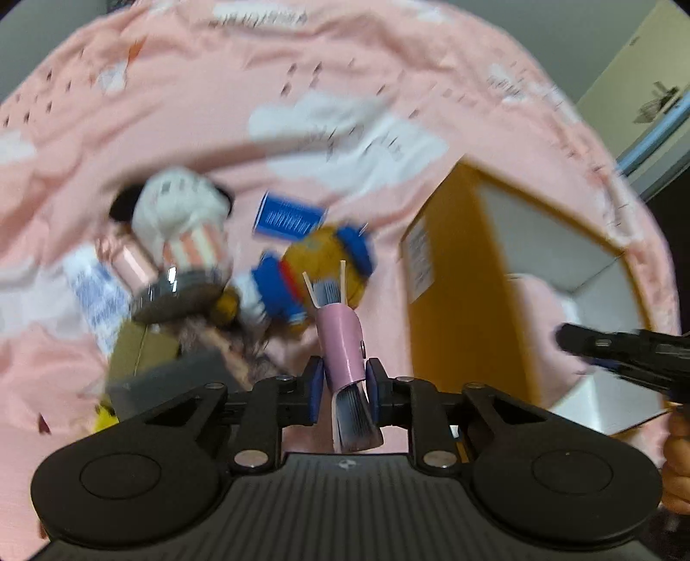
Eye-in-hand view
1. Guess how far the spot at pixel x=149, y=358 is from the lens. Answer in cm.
18.1 centimeters
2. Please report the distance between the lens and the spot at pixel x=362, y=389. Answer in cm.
13.1 centimeters
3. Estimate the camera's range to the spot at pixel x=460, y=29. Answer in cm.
53.9 centimeters
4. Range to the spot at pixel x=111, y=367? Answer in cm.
16.7 centimeters
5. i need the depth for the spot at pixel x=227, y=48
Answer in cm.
38.2 centimeters
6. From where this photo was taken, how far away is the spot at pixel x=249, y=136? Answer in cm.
30.0 centimeters
